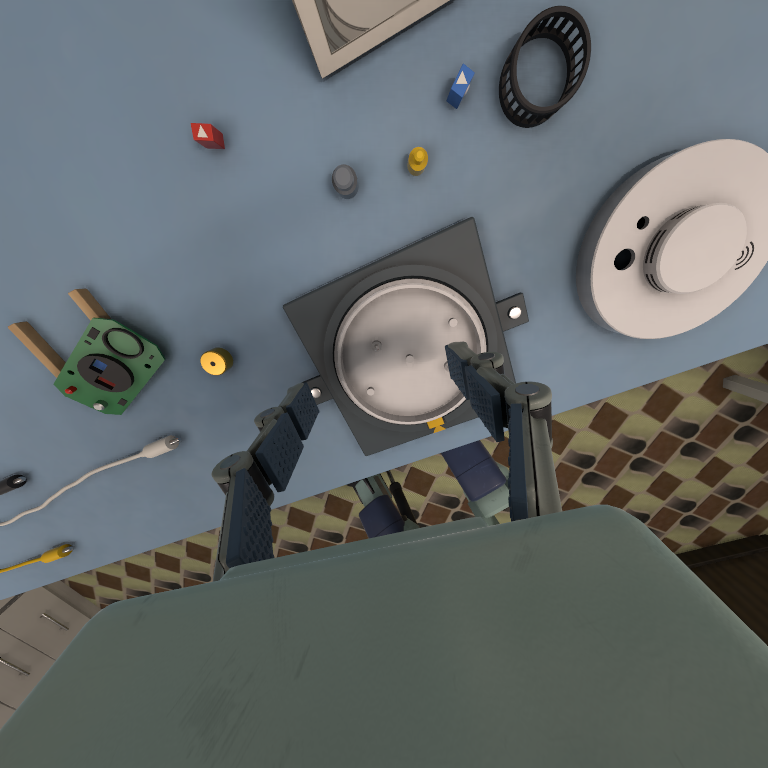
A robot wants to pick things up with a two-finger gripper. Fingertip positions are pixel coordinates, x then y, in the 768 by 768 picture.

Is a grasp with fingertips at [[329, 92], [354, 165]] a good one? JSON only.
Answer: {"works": false, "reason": "finger_hits_object"}

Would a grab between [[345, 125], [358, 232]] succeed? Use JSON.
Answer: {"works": true}

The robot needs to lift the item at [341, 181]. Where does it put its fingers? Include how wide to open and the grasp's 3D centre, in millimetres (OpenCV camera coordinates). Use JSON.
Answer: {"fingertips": [[322, 200], [372, 168]], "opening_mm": 38, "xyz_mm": [-24, -131, 179]}

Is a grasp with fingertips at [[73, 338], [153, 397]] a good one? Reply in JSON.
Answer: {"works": true}

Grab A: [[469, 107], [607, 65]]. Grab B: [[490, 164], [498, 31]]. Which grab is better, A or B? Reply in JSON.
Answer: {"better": "A", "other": "slips"}

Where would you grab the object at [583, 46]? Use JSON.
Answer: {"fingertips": [[501, 26], [568, 125]]}

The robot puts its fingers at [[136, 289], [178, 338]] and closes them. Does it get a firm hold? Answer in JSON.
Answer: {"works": false, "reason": "misses"}

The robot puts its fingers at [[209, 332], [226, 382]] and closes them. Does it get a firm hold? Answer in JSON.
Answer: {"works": true}

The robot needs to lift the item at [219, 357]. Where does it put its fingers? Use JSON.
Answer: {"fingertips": [[202, 336], [236, 380]]}

